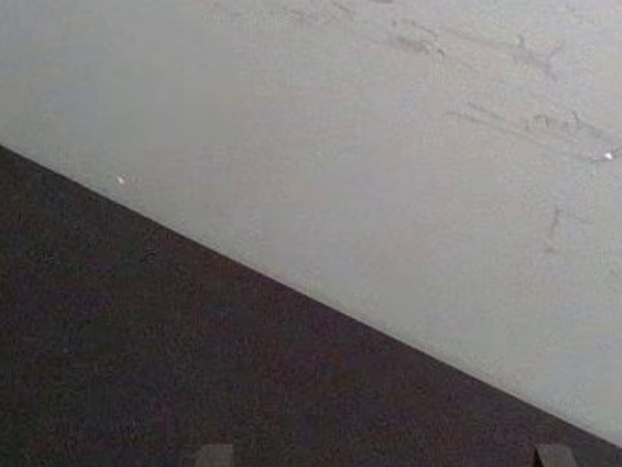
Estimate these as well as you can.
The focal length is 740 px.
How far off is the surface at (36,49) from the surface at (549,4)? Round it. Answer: Around 0.31 m
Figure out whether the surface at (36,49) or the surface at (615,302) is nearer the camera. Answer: The surface at (615,302)
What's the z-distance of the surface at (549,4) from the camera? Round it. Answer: Around 0.36 m
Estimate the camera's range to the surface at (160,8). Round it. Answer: Around 0.43 m
